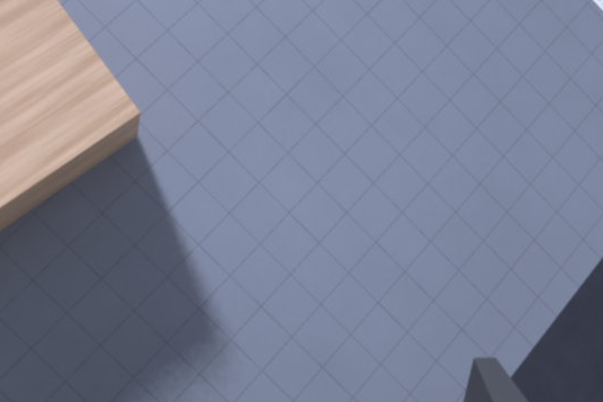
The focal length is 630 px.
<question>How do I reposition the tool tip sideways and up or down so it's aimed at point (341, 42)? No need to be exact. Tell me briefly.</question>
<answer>Depth aside, aligning with point (341, 42) needs a move of 4 centimetres right and 3 centimetres up.</answer>
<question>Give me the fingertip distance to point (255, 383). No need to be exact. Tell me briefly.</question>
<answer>Distance from the claw tips to point (255, 383) is estimated at 6 centimetres.</answer>
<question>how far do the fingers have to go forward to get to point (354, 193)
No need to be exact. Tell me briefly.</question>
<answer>To be level with point (354, 193), the gripper must still advance 8 centimetres.</answer>
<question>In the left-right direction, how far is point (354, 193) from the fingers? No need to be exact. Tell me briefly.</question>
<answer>The left/right gap between the gripper fingers and point (354, 193) measures 4 centimetres right.</answer>
